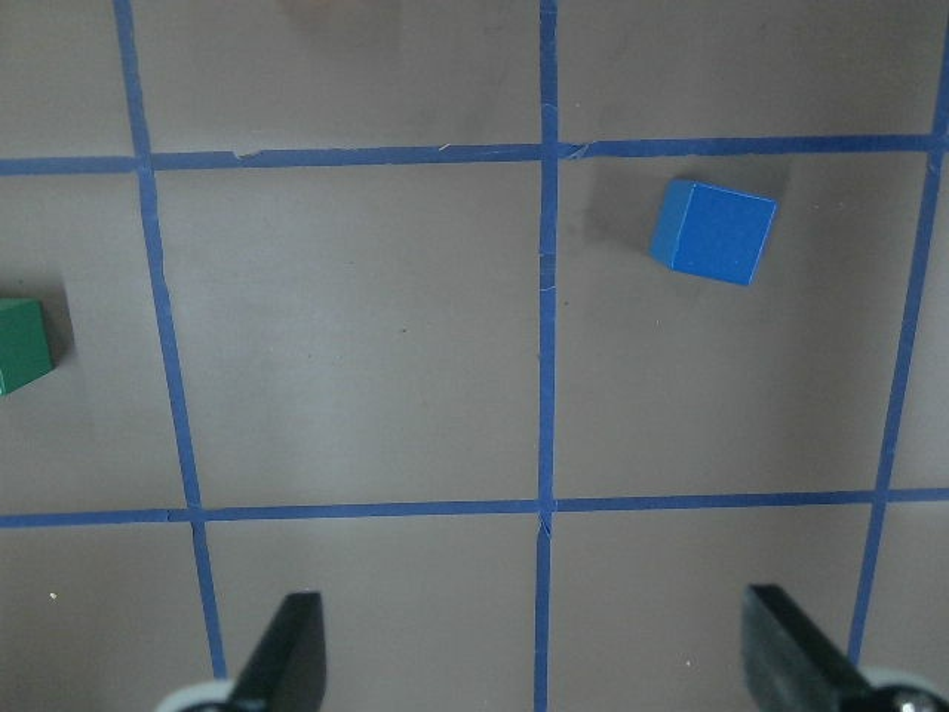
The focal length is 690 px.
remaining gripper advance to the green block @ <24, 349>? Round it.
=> 27 cm
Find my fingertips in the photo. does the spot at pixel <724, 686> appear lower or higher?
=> lower
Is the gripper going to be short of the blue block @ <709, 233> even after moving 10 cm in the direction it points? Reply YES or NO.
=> YES
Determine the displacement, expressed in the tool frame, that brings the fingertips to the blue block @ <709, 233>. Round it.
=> 12 cm to the right, 10 cm up and 23 cm forward
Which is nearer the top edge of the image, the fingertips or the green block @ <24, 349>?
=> the green block @ <24, 349>
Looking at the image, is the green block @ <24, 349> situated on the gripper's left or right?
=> left
